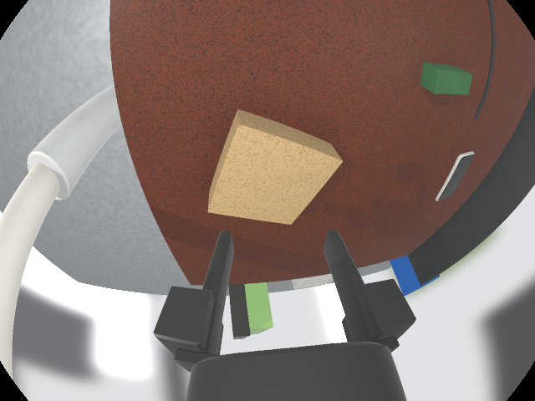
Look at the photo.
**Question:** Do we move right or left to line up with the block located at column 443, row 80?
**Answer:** right

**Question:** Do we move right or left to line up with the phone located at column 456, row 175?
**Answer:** right

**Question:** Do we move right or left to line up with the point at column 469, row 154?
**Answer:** right

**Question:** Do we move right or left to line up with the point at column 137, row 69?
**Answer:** left

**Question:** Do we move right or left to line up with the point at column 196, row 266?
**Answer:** left

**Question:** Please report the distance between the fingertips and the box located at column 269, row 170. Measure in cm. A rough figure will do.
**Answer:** 8

